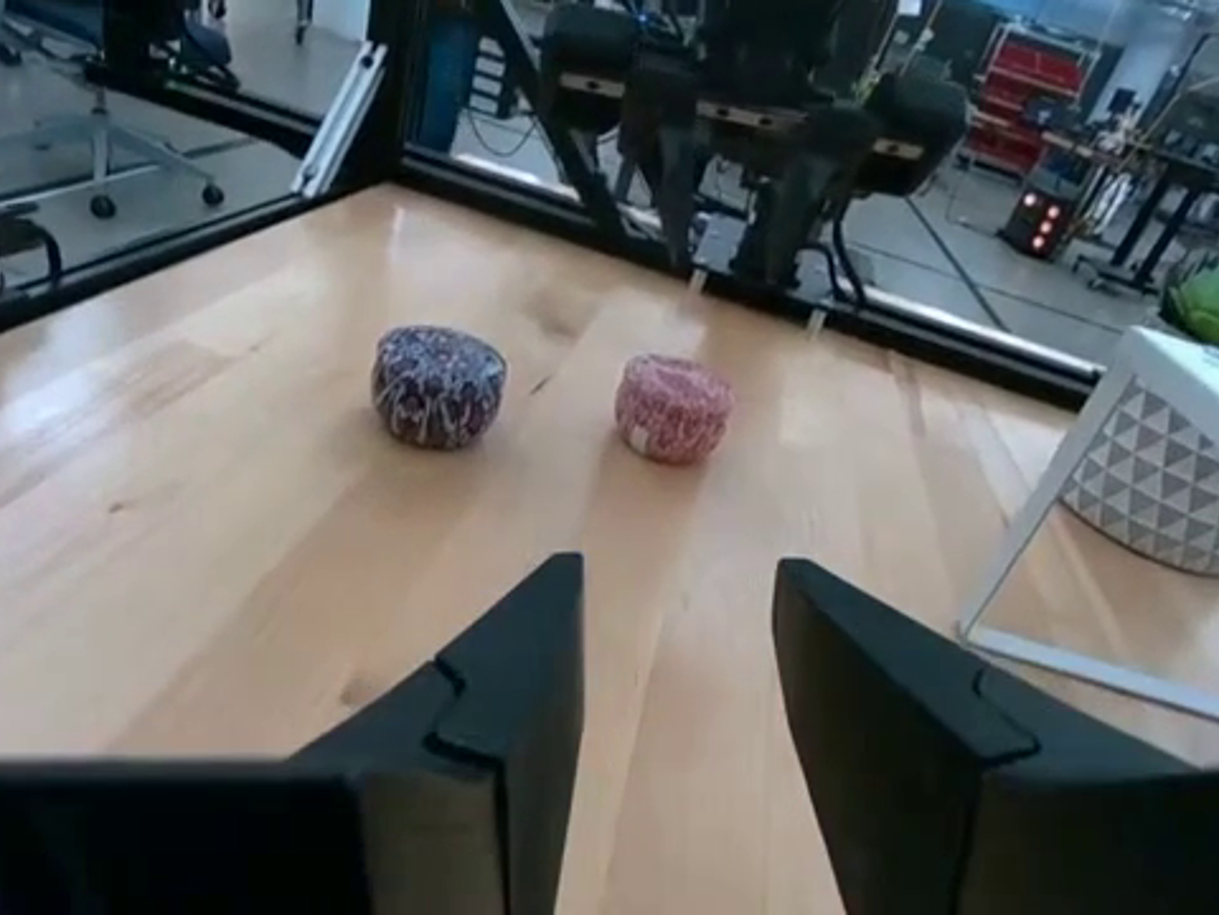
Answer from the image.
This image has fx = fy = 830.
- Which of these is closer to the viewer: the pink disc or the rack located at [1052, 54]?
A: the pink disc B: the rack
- A
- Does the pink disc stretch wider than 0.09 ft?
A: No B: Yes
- B
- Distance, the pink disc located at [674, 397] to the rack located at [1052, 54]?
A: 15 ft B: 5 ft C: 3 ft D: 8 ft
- A
